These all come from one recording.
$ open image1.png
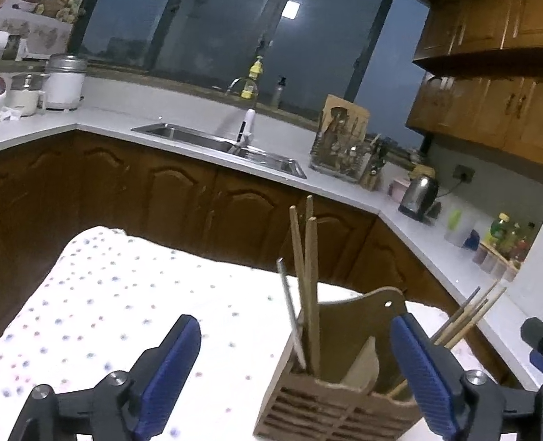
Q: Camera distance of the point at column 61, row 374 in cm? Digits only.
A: 28.2
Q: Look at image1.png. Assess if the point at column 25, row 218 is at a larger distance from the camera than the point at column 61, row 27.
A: nope
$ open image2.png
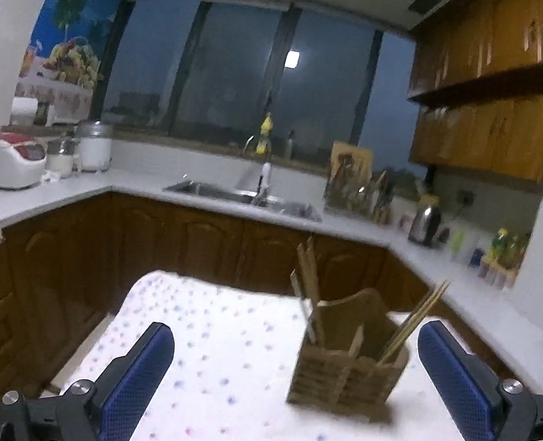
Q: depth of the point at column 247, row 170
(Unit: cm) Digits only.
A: 205.5
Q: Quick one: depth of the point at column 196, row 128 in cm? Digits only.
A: 223.2
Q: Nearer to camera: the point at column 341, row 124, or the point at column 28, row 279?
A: point at column 28, row 279
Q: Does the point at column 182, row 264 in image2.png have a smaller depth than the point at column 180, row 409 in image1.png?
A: nope
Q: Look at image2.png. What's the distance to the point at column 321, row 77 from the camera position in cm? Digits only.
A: 219.7
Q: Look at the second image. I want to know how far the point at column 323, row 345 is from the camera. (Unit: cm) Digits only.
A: 41.0
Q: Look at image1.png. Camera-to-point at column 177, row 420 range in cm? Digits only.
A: 28.9
